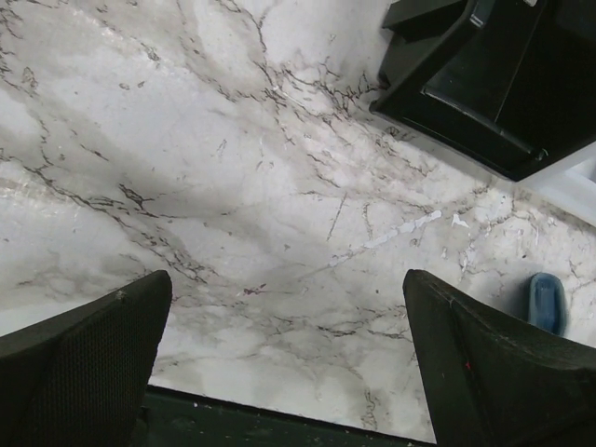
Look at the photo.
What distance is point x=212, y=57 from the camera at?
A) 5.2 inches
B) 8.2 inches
B
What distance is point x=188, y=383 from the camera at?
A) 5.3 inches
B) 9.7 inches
B
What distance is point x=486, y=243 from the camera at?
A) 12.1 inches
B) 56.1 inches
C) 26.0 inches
A
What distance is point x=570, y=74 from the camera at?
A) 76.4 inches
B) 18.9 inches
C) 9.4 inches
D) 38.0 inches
C
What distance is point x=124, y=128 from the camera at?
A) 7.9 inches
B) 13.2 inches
A
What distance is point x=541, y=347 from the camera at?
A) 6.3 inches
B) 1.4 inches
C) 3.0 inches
C
